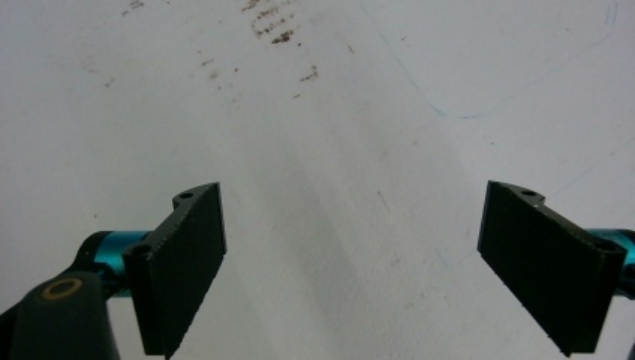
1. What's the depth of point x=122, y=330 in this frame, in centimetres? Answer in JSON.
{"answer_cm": 19.2}
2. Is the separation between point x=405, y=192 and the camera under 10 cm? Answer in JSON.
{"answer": false}
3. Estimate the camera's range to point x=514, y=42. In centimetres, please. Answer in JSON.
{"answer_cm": 23.7}
